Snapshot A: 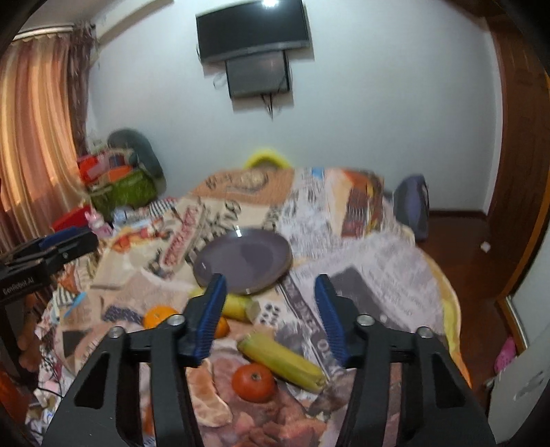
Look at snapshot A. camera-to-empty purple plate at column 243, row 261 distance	41.3 cm.
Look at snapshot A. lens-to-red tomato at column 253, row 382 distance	18.1 cm.
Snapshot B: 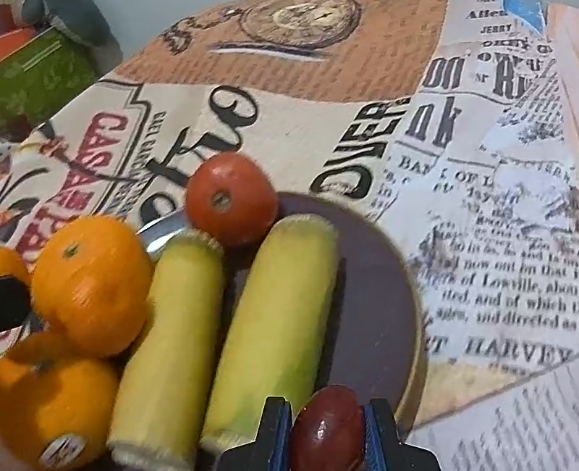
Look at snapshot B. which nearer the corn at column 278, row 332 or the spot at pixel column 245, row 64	The corn at column 278, row 332.
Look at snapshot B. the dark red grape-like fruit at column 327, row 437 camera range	10.1 cm.
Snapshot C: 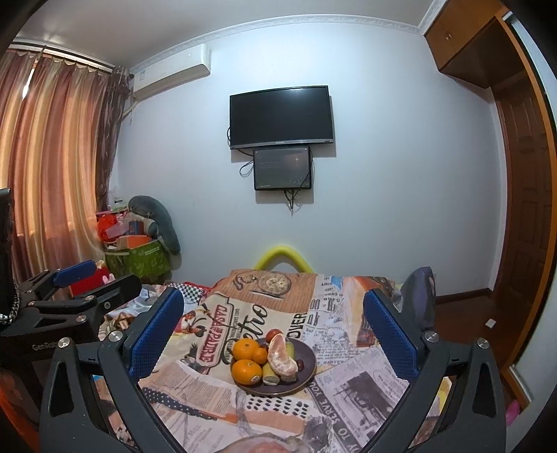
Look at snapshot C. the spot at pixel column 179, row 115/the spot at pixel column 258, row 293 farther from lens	The spot at pixel column 179, row 115.
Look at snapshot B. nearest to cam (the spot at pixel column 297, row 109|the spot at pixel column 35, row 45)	The spot at pixel column 297, row 109.
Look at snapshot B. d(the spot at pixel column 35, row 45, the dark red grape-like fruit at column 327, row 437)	158.8 cm.
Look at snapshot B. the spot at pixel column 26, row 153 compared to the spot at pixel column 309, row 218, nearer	The spot at pixel column 309, row 218.
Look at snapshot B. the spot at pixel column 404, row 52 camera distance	38.7 cm.
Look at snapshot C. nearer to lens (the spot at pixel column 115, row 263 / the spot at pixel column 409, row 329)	The spot at pixel column 409, row 329.
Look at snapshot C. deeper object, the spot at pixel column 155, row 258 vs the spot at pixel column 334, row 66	The spot at pixel column 155, row 258.
